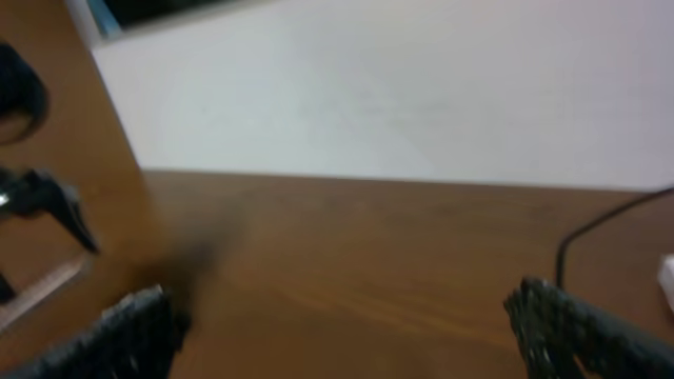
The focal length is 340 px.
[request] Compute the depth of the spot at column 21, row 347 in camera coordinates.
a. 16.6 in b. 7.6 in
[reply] a.
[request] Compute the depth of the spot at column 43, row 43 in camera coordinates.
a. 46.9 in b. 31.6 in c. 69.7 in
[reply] b.
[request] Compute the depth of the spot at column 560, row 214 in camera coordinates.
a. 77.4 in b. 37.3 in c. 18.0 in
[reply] c.
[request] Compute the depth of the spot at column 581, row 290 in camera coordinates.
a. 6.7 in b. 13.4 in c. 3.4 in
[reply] b.
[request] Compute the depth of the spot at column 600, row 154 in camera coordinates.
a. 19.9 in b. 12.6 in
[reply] a.
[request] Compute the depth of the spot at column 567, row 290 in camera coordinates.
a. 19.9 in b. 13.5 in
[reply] b.
